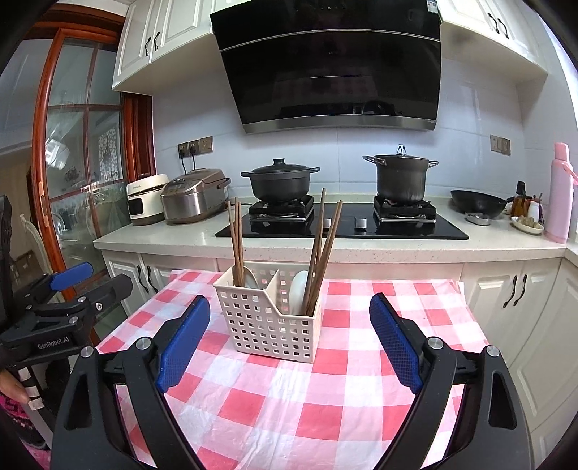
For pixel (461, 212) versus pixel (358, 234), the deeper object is pixel (461, 212).
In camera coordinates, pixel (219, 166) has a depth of one hundred sixteen centimetres.
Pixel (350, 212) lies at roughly eighty-three centimetres from the camera.
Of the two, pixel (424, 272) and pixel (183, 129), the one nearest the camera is pixel (424, 272).
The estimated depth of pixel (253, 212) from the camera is eighty centimetres.
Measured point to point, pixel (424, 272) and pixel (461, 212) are fifty-four centimetres apart.
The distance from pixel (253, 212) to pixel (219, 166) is fifty-four centimetres.
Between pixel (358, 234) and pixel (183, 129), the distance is one hundred nineteen centimetres.
